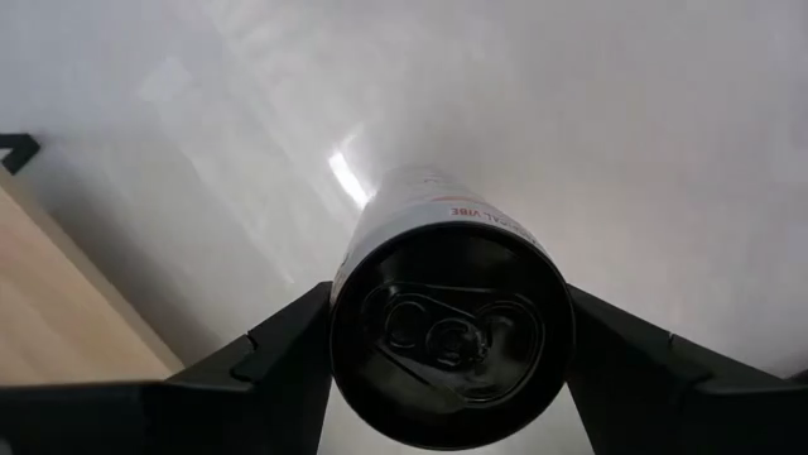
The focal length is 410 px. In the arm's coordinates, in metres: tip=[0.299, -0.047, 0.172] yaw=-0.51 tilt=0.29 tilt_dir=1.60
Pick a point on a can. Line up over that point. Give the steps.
Can: pixel (452, 334)
Spot straight below the gripper: (445, 302)
Offset right in the picture: about 0.003 m
Offset up in the picture: about 0.001 m
Picture right, in the arm's axes = (cos(yaw), sin(yaw)) = (cos(-0.51), sin(-0.51)) = (0.873, -0.488)
Picture up, in the arm's axes = (-sin(yaw), cos(yaw)) = (0.488, 0.873)
Move = offset right * picture right + offset up * picture up = 0.003 * (0.873, -0.488) + 0.001 * (0.488, 0.873) = (0.003, -0.001) m
Target = tip + move = (0.299, -0.047) + (0.003, -0.001) = (0.302, -0.048) m
Distance to move = sqrt(0.003^2 + (-0.001)^2) = 0.003 m
Lined up before moving (within 0.02 m)? 0.003 < 0.02, so yes
